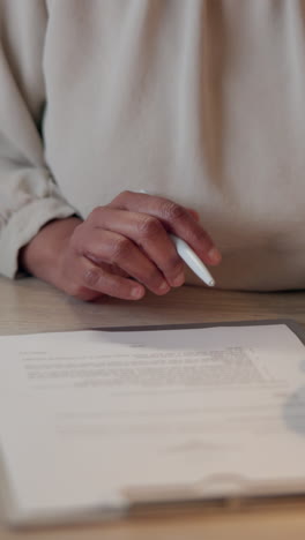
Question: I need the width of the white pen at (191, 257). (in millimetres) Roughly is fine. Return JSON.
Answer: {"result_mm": 11}

